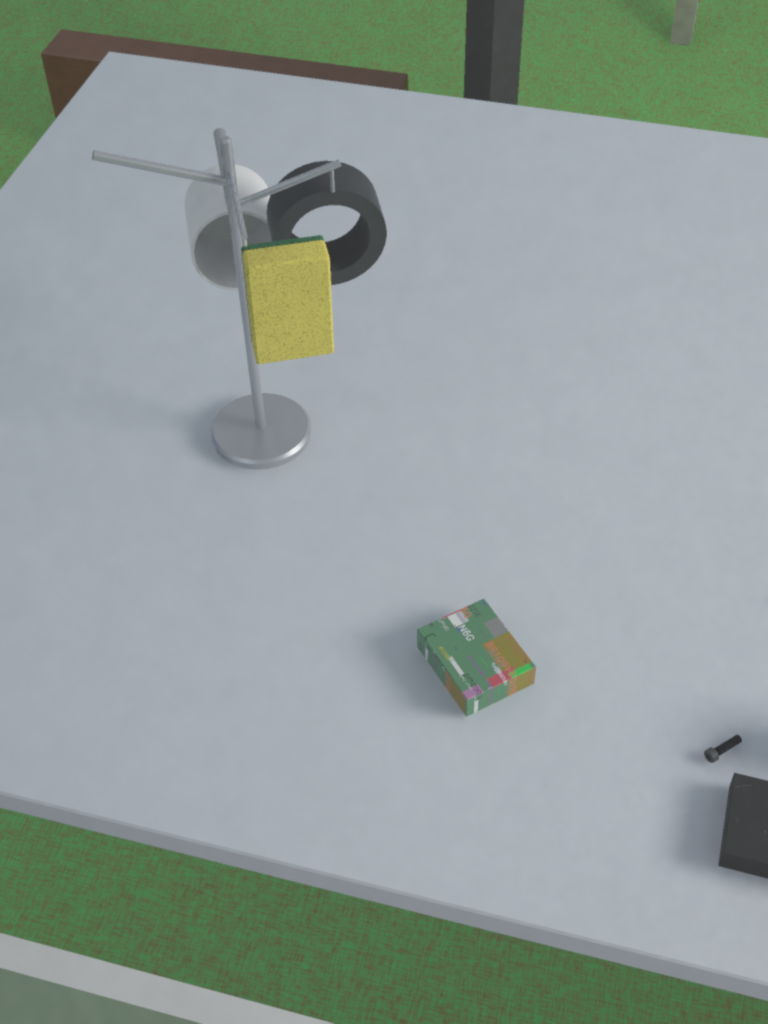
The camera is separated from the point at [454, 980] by 1.96 meters.
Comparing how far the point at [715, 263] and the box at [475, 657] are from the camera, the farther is the point at [715, 263].
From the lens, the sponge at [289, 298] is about 1.08 meters away.
